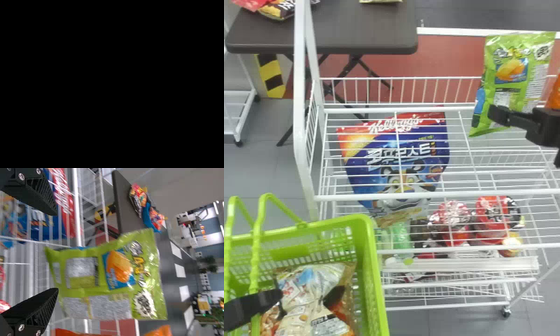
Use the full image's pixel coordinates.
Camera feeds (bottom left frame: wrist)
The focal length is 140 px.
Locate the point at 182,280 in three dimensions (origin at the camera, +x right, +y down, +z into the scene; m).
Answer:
(2.835, 1.205, 5.611)

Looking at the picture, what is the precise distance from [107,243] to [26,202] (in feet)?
0.50

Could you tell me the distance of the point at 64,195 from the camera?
0.38 m

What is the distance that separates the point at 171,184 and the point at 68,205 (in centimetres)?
133.9

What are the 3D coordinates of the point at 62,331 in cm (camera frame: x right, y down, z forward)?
(-10.3, 16.2, 27.5)

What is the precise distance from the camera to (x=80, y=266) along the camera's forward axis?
0.832ft

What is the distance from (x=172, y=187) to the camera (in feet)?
4.65

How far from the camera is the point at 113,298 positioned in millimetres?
240

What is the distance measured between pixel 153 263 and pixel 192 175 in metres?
1.45

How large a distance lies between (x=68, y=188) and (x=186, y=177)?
133.8 cm

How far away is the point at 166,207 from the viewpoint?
172.6 centimetres

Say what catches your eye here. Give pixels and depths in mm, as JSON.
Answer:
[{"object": "green bag", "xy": [105, 283], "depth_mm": 241}]

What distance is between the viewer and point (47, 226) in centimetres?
35.3

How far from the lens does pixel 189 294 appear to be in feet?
19.80

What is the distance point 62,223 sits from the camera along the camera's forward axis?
0.37m

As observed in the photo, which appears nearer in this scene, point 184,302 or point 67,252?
point 67,252

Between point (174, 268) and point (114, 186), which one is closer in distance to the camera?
point (114, 186)

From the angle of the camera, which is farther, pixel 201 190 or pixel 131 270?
pixel 201 190
